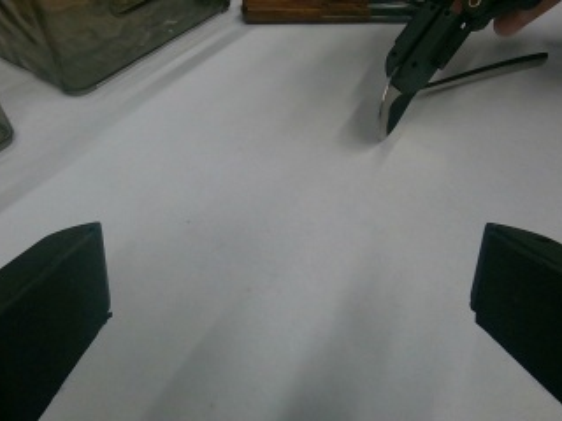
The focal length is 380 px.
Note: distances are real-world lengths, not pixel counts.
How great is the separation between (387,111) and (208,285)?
13.2cm

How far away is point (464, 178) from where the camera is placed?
20.3cm

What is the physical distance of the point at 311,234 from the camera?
6.55 inches

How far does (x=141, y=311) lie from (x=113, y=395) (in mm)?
29

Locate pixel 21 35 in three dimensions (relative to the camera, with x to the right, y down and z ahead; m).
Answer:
(-0.131, -0.089, 0.183)

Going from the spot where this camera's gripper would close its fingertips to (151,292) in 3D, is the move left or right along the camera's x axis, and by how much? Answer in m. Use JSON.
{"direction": "left", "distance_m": 0.050}

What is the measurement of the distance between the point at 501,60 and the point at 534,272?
0.272m

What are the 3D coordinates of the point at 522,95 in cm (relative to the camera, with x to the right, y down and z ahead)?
(15.8, -7.6, 26.1)

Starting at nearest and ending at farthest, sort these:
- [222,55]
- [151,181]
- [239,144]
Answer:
[151,181], [239,144], [222,55]

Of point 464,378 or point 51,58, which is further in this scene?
point 51,58

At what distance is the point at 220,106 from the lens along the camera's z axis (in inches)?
8.35

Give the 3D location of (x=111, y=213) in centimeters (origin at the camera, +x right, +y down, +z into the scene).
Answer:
(-7.2, 0.1, 15.7)

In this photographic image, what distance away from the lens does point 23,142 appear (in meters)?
0.174

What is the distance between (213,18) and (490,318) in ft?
0.868

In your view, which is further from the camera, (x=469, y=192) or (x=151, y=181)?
(x=469, y=192)

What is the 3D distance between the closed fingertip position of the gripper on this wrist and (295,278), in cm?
4.3

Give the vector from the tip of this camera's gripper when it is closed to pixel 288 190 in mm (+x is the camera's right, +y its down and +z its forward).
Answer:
(2, -17, 66)

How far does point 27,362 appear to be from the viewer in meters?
0.060

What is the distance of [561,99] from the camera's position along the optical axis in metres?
0.265

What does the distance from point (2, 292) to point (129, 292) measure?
0.270ft

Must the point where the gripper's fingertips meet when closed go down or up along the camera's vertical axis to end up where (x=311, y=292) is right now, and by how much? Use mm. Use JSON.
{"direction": "down", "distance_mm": 24}

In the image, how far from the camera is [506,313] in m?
0.079

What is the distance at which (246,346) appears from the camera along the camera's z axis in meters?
0.132

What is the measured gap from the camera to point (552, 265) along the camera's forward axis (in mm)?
71

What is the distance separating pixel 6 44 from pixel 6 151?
7.1cm

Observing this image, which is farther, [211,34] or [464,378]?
[211,34]

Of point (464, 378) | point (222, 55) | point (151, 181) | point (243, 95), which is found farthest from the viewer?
point (222, 55)
